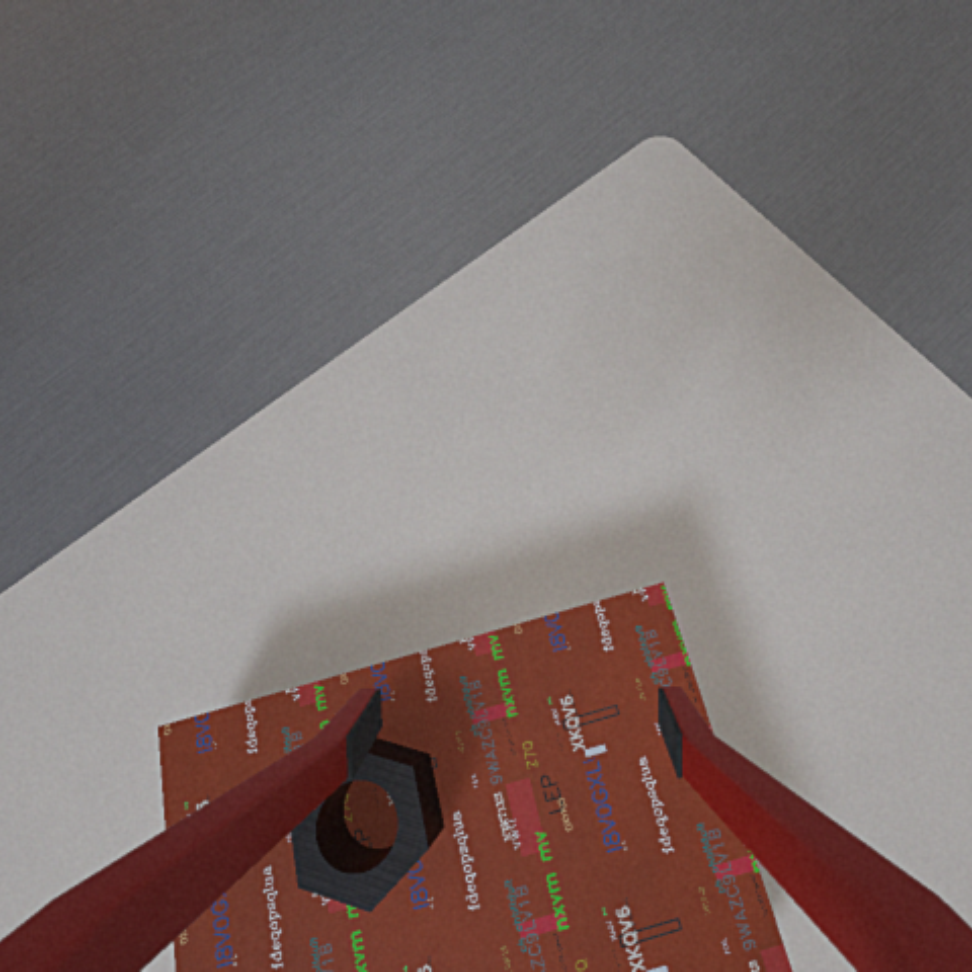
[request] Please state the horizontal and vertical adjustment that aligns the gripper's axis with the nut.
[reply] 0.050 m to the left; 0.065 m down
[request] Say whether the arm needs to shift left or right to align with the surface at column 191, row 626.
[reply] left
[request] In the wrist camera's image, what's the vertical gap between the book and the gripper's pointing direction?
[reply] 0.059 m down
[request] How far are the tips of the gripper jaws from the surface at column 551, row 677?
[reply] about 0.062 m
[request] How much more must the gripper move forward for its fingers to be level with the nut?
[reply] about 0.030 m
